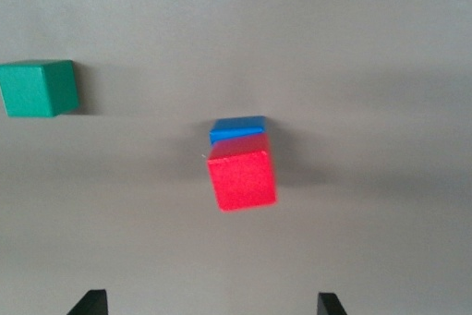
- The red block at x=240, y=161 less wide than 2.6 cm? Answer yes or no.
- no
